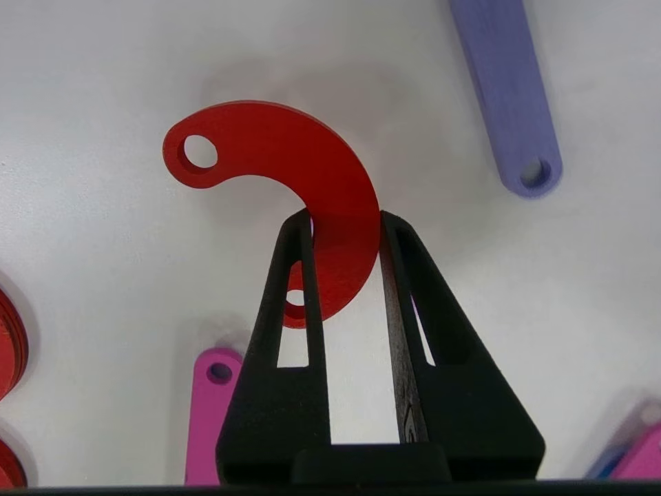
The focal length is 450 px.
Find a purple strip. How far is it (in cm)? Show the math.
Position in the image: (508, 97)
Opposite edges: (478, 103), (543, 84)
Size in the image = sqrt((543 - 478)^2 + (103 - 84)^2) = 68 px
True size: about 2.0 cm
Depth = focal length * true size / size in the image = 450 * 2.0 / 68 = 13.2 cm
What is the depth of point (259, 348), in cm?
8.3
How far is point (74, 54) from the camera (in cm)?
14.0
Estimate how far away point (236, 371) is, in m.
0.166
